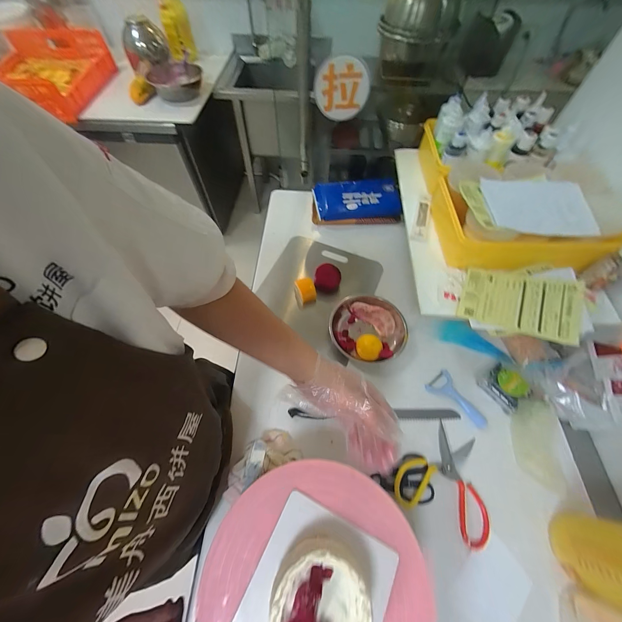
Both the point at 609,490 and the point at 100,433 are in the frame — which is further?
the point at 609,490

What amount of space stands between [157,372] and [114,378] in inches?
1.61

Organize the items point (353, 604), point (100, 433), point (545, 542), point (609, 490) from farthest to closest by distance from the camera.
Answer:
point (609, 490) > point (545, 542) > point (353, 604) > point (100, 433)

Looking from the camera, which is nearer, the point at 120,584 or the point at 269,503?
the point at 120,584

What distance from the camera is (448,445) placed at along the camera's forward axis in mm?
547

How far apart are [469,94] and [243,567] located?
92.30 inches

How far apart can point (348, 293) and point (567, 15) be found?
237.5cm

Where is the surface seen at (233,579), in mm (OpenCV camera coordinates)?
(-102, 353, 350)

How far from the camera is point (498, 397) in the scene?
1.892 feet

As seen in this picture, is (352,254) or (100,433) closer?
(100,433)

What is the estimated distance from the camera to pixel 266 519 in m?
0.379

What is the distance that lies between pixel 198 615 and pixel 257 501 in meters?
0.131

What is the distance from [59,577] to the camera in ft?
0.652

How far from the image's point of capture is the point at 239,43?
5.721 feet

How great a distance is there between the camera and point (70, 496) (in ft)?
0.647

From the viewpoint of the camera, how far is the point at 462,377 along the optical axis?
0.623 metres

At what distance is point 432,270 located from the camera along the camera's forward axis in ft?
1.941

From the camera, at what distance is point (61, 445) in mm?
184

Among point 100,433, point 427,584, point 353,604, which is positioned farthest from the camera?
point 427,584

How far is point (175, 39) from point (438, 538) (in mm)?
2441

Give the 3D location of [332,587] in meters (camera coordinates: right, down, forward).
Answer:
(0.024, 0.318, 0.306)

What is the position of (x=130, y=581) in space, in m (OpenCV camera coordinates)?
(-0.177, 0.265, 0.261)

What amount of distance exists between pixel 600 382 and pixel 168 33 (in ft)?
7.885
